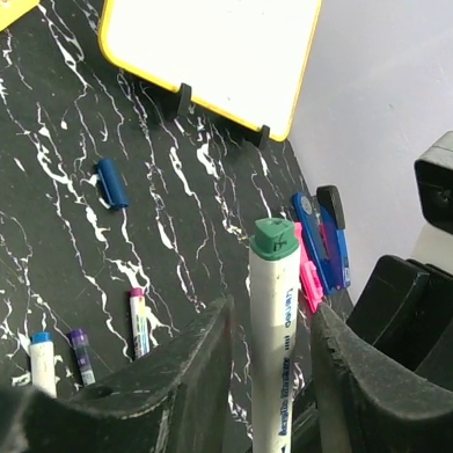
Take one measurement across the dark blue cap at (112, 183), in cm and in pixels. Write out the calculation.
Actual size ≈ 4.3 cm
Edge pixels: (103, 158), (121, 208)
Apparent size = √((121 − 103)² + (208 − 158)²) = 53 px
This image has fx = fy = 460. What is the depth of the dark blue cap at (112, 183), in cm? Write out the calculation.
Distance from the camera = focal length × actual size / apparent size = 460 × 4.3 / 53 = 37.3 cm
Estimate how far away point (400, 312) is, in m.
0.191
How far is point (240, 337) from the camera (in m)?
0.453
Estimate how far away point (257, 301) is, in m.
0.119
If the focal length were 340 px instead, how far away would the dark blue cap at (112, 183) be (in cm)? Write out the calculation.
Distance from the camera = focal length × actual size / apparent size = 340 × 4.3 / 53 = 27.6 cm
